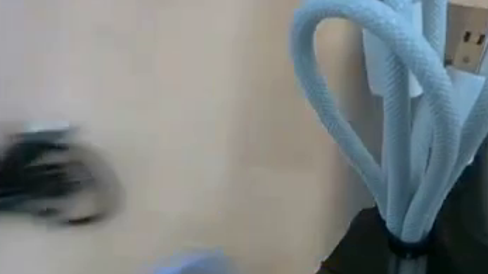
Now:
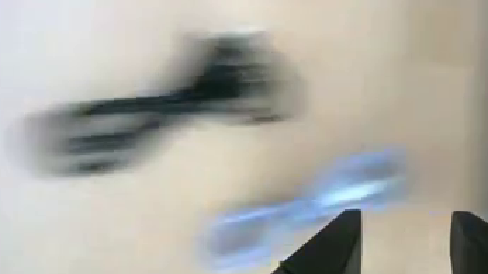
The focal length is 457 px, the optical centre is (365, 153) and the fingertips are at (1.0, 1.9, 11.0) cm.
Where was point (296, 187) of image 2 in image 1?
out of view
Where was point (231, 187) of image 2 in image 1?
out of view
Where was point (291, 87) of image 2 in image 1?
[107, 189]
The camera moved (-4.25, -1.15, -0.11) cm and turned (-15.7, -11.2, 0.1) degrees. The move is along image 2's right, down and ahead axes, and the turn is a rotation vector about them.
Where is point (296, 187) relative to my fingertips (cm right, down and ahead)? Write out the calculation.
Match in image 1: out of view, so can't triangulate
Estimated depth ≈ 25.3 cm
Right of the camera = (x - centre x) × depth / focal length = (296 - 365) × 25.3 / 457 = -3.8 cm
Down from the camera = (y - centre y) × depth / focal length = (187 - 153) × 25.3 / 457 = 1.9 cm
Offset = (right, down, depth) - fingertips = (-3.8, 1.9, 25.3) - (1.0, 1.9, 11.0) = (-4.8, 0.0, 14.3) cm
If I closed now, would that point be between the fingertips? no
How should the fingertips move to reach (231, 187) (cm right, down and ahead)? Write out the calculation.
Match in image 1: out of view, so can't triangulate
Estimated depth ≈ 24.9 cm
Right of the camera = (x - centre x) × depth / focal length = (231 - 365) × 24.9 / 457 = -7.3 cm
Down from the camera = (y - centre y) × depth / focal length = (187 - 153) × 24.9 / 457 = 1.9 cm
Offset = (right, down, depth) - fingertips = (-7.3, 1.9, 24.9) - (1.0, 1.9, 11.0) = (-8.3, 0.0, 13.9) cm
If I closed now, would that point be between the fingertips? no
